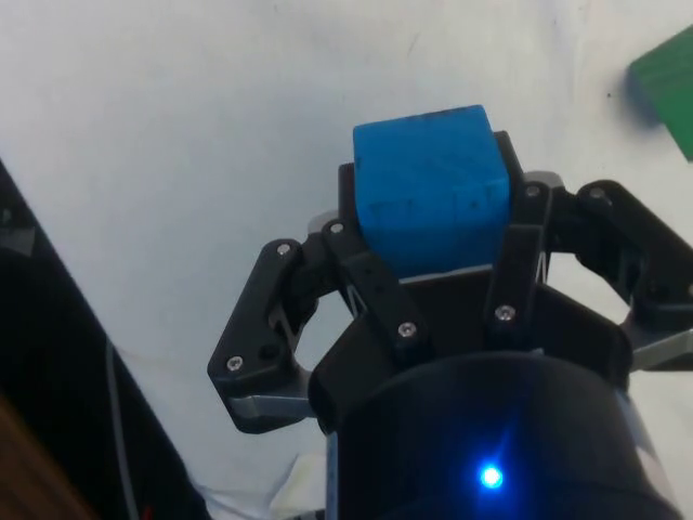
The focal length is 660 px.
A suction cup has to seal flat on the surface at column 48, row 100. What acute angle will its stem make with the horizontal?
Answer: 90°.
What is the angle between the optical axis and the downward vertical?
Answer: 40°.
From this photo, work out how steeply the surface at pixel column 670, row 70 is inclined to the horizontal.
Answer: 85°.
